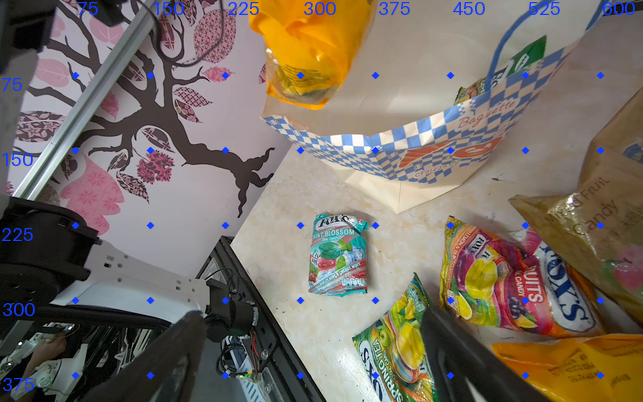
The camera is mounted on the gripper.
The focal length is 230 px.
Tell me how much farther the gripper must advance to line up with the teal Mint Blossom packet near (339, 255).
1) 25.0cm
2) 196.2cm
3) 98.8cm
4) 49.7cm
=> 1
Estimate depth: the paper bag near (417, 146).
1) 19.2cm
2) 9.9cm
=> 1
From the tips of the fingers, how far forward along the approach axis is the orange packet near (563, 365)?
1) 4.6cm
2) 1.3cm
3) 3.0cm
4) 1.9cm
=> 1
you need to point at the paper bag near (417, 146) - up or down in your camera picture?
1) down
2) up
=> 2
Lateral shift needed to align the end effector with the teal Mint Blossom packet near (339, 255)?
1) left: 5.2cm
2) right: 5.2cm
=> 2
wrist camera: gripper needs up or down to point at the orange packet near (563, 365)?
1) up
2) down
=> 2
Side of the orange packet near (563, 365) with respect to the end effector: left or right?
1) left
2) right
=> 2
